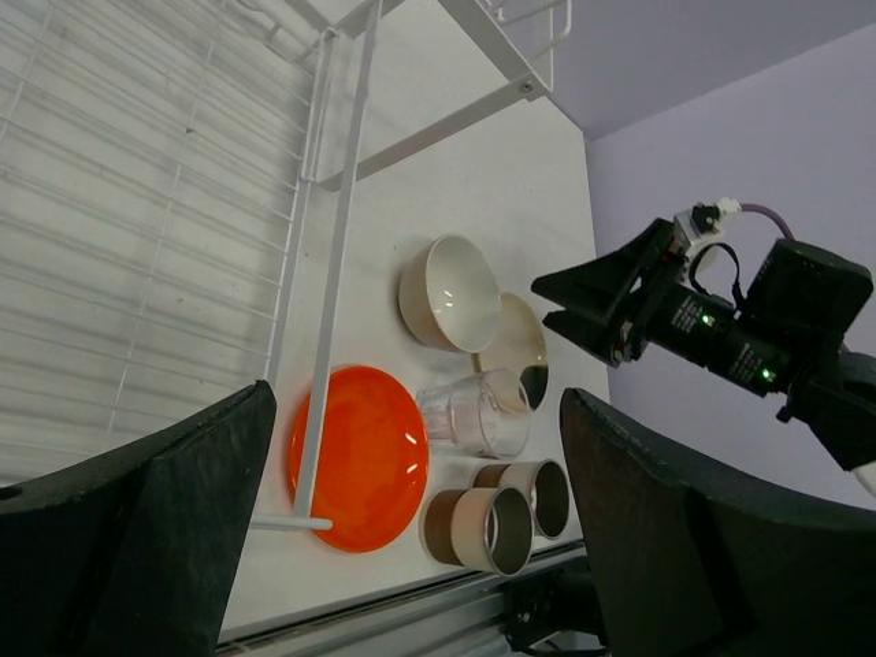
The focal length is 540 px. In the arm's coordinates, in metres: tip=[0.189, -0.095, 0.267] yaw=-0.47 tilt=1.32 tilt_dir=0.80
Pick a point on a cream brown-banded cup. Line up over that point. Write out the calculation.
Cream brown-banded cup: pixel (542, 482)
Where the gripper would land: (88, 443)
Error right in the image ≈ 0.390 m
Error up in the image ≈ -0.010 m
Image right, in the arm's axes = (cos(yaw), sin(yaw)) = (cos(-0.47), sin(-0.47)) = (0.892, -0.453)
Image up, in the arm's axes = (-sin(yaw), cos(yaw)) = (0.453, 0.892)
Move = error right · image right + error up · image up = 0.390 · (0.892, -0.453) + (-0.010) · (0.453, 0.892) = (0.343, -0.186) m
Goal = tip + move = (0.189, -0.095) + (0.343, -0.186) = (0.532, -0.281) m
Distance to move = √(0.343² + (-0.186)²) = 0.390 m
Already lined up (within 0.02 m)? 0.390 ≥ 0.02, so no
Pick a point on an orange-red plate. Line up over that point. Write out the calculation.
Orange-red plate: pixel (372, 471)
Where the gripper would land: (88, 443)
Error right in the image ≈ 0.219 m
Error up in the image ≈ -0.005 m
Image right, in the arm's axes = (cos(yaw), sin(yaw)) = (cos(-0.47), sin(-0.47)) = (0.892, -0.453)
Image up, in the arm's axes = (-sin(yaw), cos(yaw)) = (0.453, 0.892)
Move = error right · image right + error up · image up = 0.219 · (0.892, -0.453) + (-0.005) · (0.453, 0.892) = (0.193, -0.104) m
Goal = tip + move = (0.189, -0.095) + (0.193, -0.104) = (0.382, -0.199) m
Distance to move = √(0.193² + (-0.104)²) = 0.219 m
Already lined up (within 0.02 m)? 0.219 ≥ 0.02, so no
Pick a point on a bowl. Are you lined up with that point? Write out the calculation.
Bowl: pixel (448, 290)
Where the gripper would land: (88, 443)
Error right in the image ≈ 0.306 m
Error up in the image ≈ 0.186 m
Image right, in the arm's axes = (cos(yaw), sin(yaw)) = (cos(-0.47), sin(-0.47)) = (0.892, -0.453)
Image up, in the arm's axes = (-sin(yaw), cos(yaw)) = (0.453, 0.892)
Move = error right · image right + error up · image up = 0.306 · (0.892, -0.453) + 0.186 · (0.453, 0.892) = (0.357, 0.027) m
Goal = tip + move = (0.189, -0.095) + (0.357, 0.027) = (0.546, -0.068) m
Distance to move = √(0.357² + 0.027²) = 0.358 m
Lined up (within 0.02 m)? 0.358 ≥ 0.02, so no
